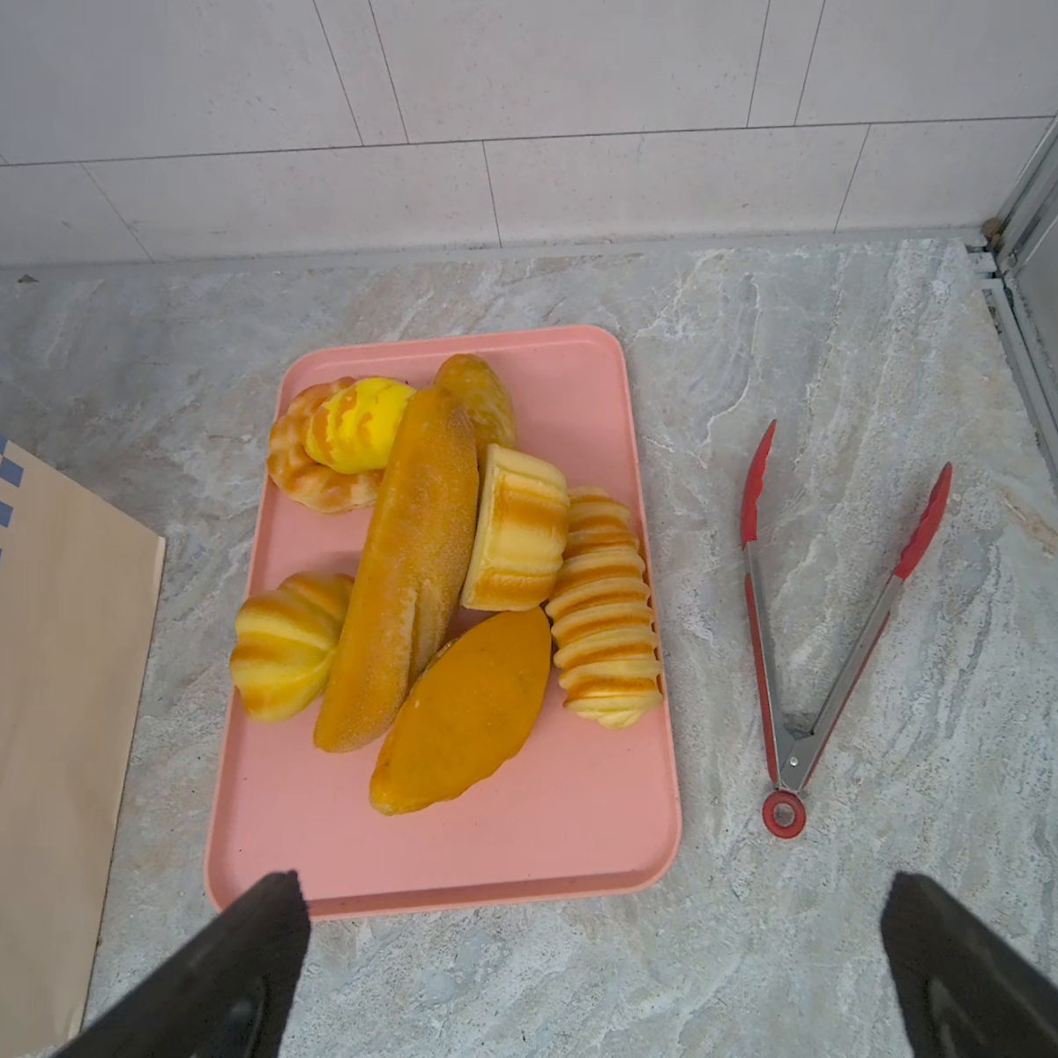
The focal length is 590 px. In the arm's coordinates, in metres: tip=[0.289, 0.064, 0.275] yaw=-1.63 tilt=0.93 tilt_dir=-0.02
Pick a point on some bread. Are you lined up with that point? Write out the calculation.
Bread: pixel (417, 548)
Spot straight below the gripper: (609, 897)
Gap right in the image ≈ -0.095 m
Gap up in the image ≈ 0.153 m
Image right, in the arm's axes = (cos(yaw), sin(yaw)) = (cos(-1.63), sin(-1.63)) = (-0.059, -0.998)
Image up, in the arm's axes = (-sin(yaw), cos(yaw)) = (0.998, -0.059)
Move = gap right × image right + gap up × image up = -0.095 × (-0.059, -0.998) + 0.153 × (0.998, -0.059) = (0.158, 0.086) m
Target = tip + move = (0.289, 0.064) + (0.158, 0.086) = (0.447, 0.150) m
Length of the move = √(0.158² + 0.086²) = 0.180 m
Lined up (within 0.02 m)? 0.180 ≥ 0.02, so no
